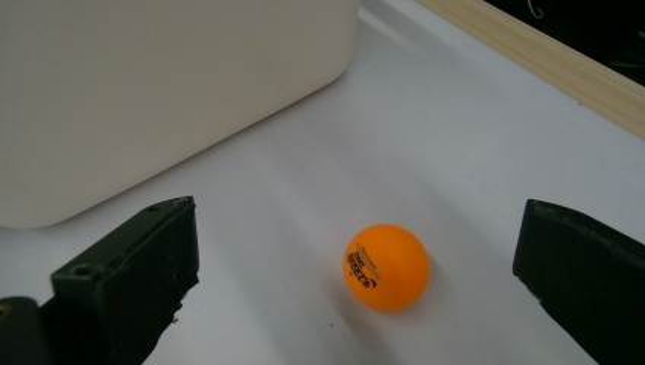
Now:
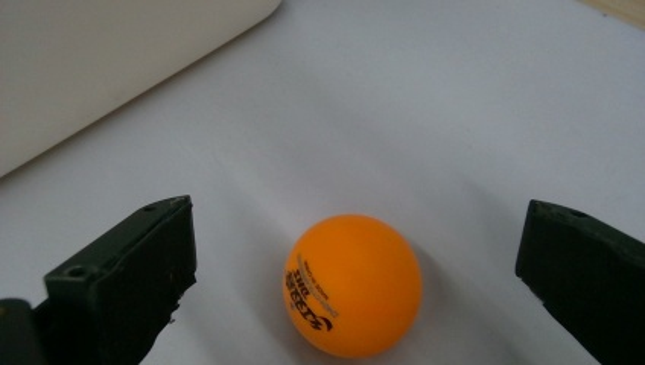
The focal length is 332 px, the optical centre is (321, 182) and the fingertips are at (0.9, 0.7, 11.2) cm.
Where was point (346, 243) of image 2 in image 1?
[387, 238]
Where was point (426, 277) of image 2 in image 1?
[432, 268]
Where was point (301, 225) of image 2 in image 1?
[343, 235]
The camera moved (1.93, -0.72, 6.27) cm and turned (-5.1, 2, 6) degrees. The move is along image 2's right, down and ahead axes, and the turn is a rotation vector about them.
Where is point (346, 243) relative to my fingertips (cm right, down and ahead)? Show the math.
In image 1: (387, 238)
Lens distortion: small
Corrected for the turn = (387, 238) rotated by (5.1, -2, -6) degrees = (378, 201)
Disparity in y = 201 − 243 = -42 px
Pixels from centre = 201 − 182 = 19 px
Depth = (focal length × move down − pixels from centre × move ahead) / disparity = (332 × (-0.72) − 19 × 6.27) / (-42) = (-239.04 − 119.13) / (-42) = -358.17 / (-42) = 8.5 cm
Right of the camera = (x − centre x) × depth / focal length = (346 − 321) × 8.5 / 332 = 0.6 cm
Down from the camera = (y − centre y) × depth / focal length = (243 − 182) × 8.5 / 332 = 1.6 cm
From the fingertips = (right, down, depth) − fingertips = (0.6, 1.6, 8.5) − (0.9, 0.7, 11.2) = (-0.3, 0.9, -2.7) cm
If I closed now, would that point be between the fingertips? maybe
